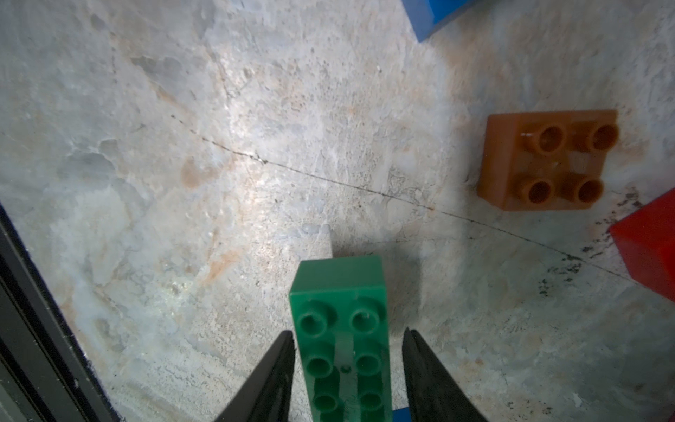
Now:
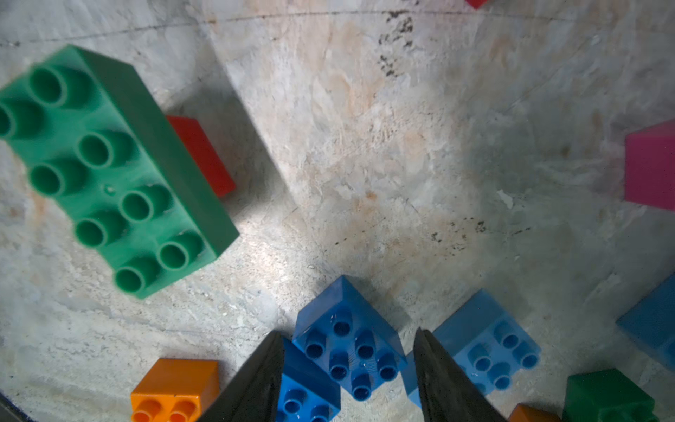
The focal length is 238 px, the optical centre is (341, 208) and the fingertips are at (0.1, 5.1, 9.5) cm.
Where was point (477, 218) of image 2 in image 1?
[548, 404]
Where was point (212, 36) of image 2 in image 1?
[424, 217]
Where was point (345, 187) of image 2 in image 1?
[463, 349]
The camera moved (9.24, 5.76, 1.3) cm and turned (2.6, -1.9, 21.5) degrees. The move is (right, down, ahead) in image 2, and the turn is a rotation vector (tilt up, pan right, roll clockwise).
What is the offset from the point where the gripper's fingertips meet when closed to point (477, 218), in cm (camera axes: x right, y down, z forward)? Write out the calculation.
Match in image 1: (548, 404)
Lens distortion: small
Without the rotation = (548, 404) rotated by (-2.6, 1.9, -21.5) degrees = (634, 331)
Disparity in x = 634 - 477 = 157 px
Pixels from centre = 634 - 341 = 293 px
Depth = (focal length × move right - pixels from centre × move ahead) / disparity = (238 × 9.24 - 293 × 1.3) / 157 = (2199.12 - 380.9) / 157 = 1818.22 / 157 = 11.6 cm
Right of the camera = (x - centre x) × depth / focal length = (477 - 341) × 11.6 / 238 = 6.6 cm
Down from the camera = (y - centre y) × depth / focal length = (218 - 208) × 11.6 / 238 = 0.5 cm
Offset = (right, down, depth) - fingertips = (6.6, 0.5, 11.6) - (0.1, 5.1, 9.5) = (6.5, -4.6, 2.1) cm
Between the fingers? no
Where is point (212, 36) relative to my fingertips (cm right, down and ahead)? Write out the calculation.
Match in image 1: (424, 217)
Lens distortion: small
Without the rotation = (424, 217) rotated by (-2.6, 1.9, -21.5) degrees = (432, 195)
Disparity in x = 432 - 212 = 220 px
Pixels from centre = 432 - 341 = 91 px
Depth = (focal length × move right - pixels from centre × move ahead) / disparity = (238 × 9.24 - 91 × 1.3) / 220 = (2199.12 - 118.3) / 220 = 2080.82 / 220 = 9.5 cm
Right of the camera ≈ -5.2 cm
Down from the camera ≈ -6.4 cm
Offset = (right, down, depth) - fingertips = (-5.2, -6.4, 9.5) - (0.1, 5.1, 9.5) = (-5.3, -11.5, 0.0) cm
Between the fingers? no
